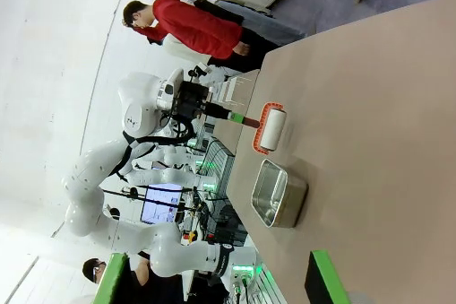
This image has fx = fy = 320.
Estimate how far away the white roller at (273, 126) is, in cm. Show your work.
Real size: about 10.6 cm
Endpoints: (266, 149), (279, 109)
Size in the image = sqrt((279 - 266)^2 + (149 - 109)^2) = 42 px
Depth = focal length * real size / size in the image = 320 * 10.6 / 42 = 80.8 cm
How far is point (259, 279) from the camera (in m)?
1.144
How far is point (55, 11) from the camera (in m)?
3.608
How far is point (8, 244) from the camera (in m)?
3.433
